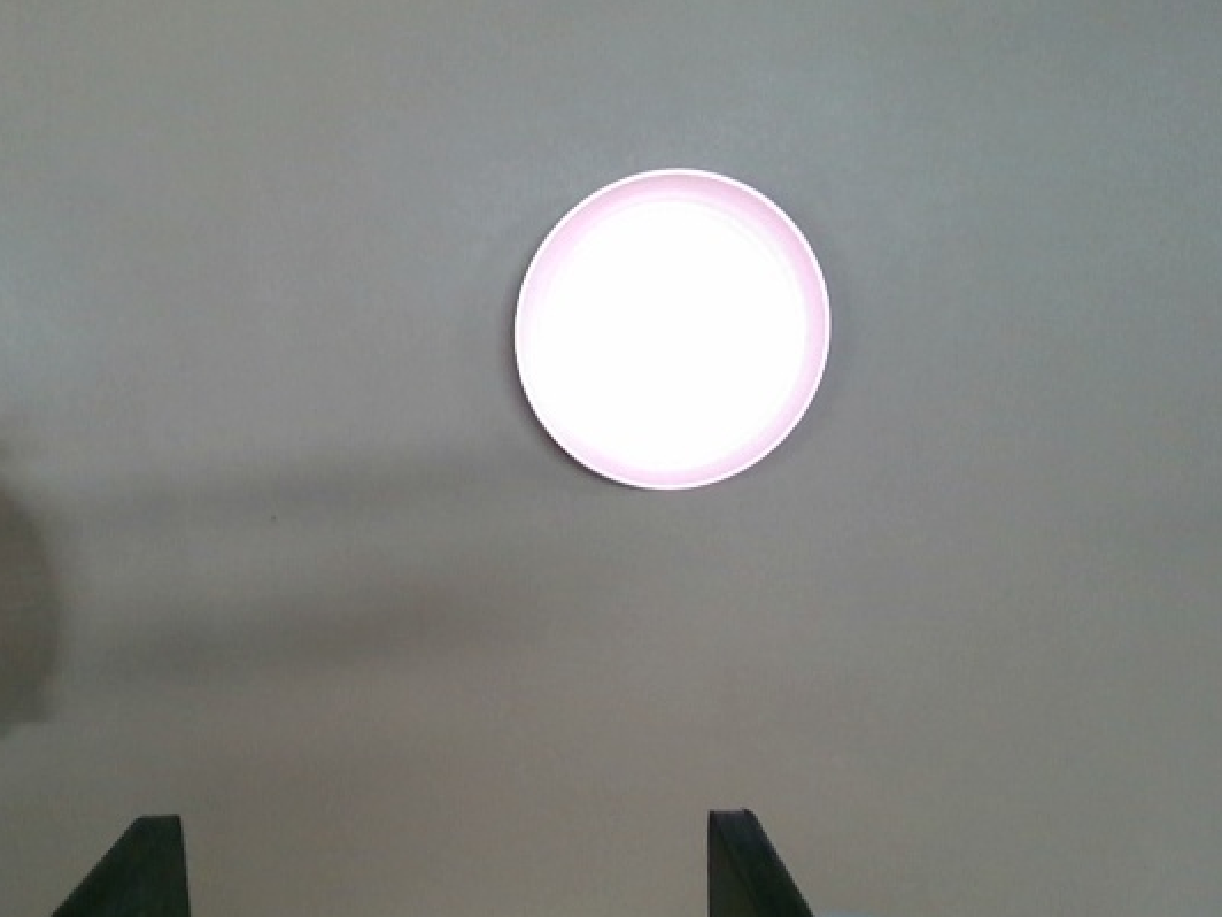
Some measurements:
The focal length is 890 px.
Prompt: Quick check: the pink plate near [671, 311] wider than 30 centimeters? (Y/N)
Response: N

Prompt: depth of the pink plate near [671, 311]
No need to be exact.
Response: Close to 56 centimeters.

